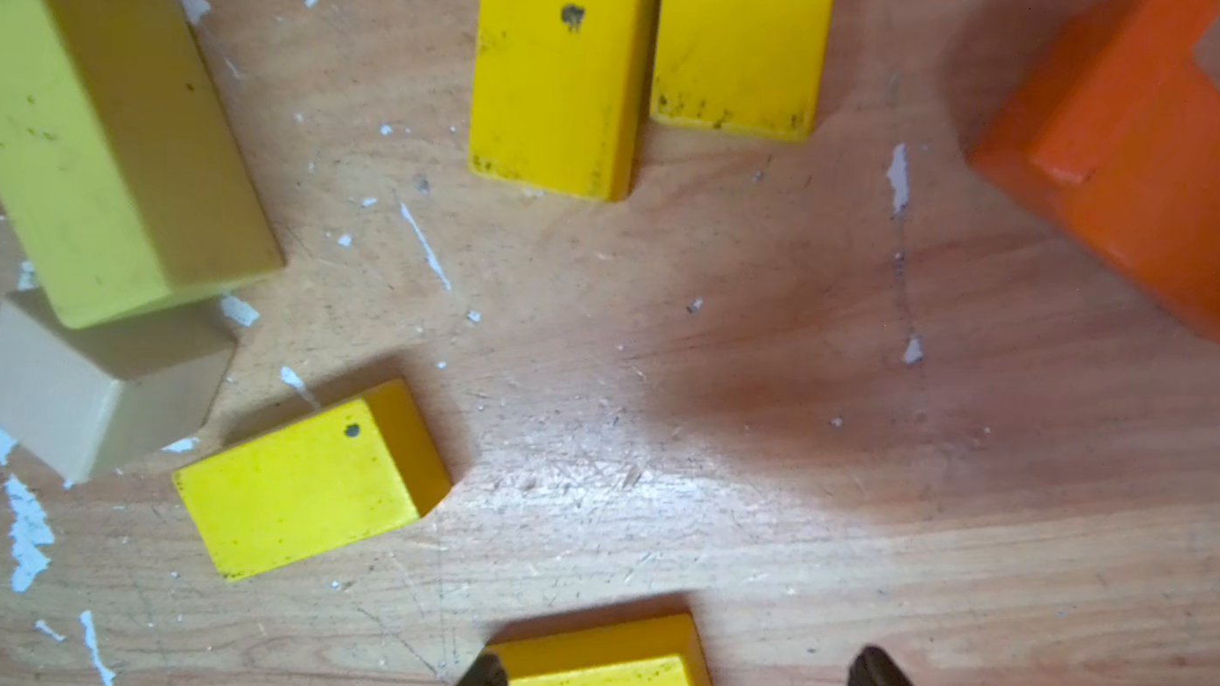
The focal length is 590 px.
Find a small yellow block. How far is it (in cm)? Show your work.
Position in the image: (346, 475)
Edges: (201, 535), (431, 438)
Size in pixels = sqrt((431 - 201)^2 + (535 - 438)^2) = 250 px
Actual size: about 6.2 cm
Depth = focal length * actual size / size in pixels = 590 * 6.2 / 250 = 14.6 cm
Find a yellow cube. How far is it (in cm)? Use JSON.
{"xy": [64, 53], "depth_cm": 10.7}
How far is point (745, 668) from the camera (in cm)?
15.1
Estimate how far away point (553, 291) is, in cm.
13.5
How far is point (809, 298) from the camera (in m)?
0.127
